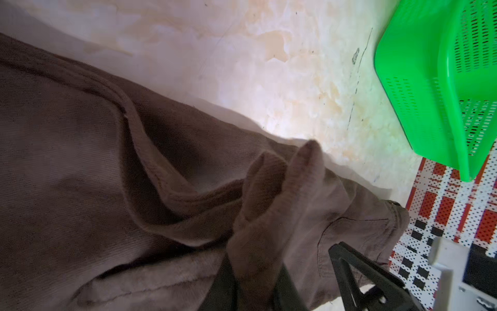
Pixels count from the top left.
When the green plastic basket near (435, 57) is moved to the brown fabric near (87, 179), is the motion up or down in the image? down
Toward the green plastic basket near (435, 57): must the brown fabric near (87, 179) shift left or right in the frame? right
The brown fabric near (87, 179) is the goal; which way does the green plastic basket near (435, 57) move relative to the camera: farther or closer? closer
